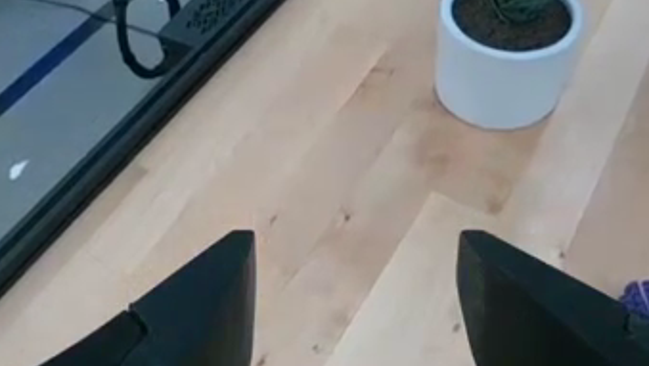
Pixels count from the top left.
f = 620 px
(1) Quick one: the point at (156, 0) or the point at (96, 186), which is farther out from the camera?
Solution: point at (156, 0)
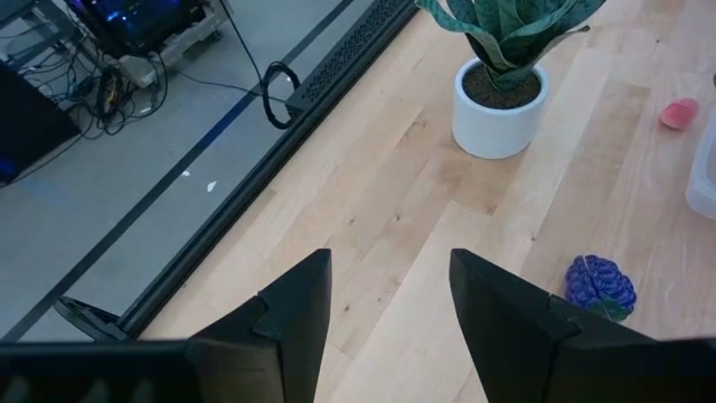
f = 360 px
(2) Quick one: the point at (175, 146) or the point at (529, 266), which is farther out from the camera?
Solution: point at (175, 146)
